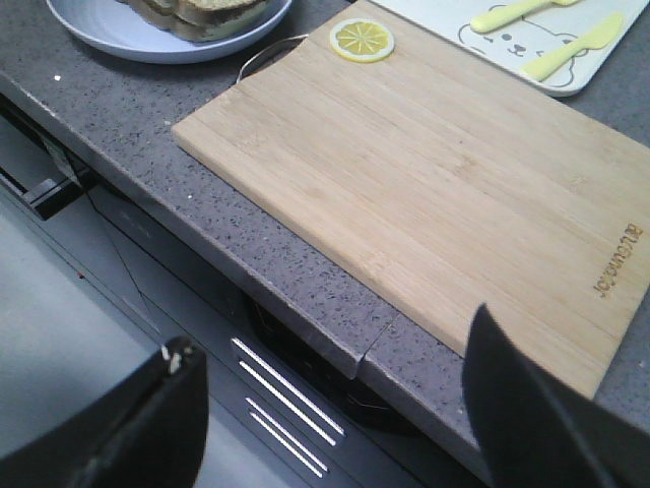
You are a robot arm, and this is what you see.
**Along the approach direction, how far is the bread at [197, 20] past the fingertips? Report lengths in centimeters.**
35.5 cm

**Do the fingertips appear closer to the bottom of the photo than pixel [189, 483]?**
No

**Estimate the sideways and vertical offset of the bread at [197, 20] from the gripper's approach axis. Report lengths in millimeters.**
Left 109 mm; up 88 mm

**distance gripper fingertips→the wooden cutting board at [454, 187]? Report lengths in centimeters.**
26.8 cm

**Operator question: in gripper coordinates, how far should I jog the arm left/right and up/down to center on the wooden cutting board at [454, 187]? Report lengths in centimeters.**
Right 9.0 cm; down 2.5 cm

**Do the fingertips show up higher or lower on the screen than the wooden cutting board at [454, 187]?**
Lower

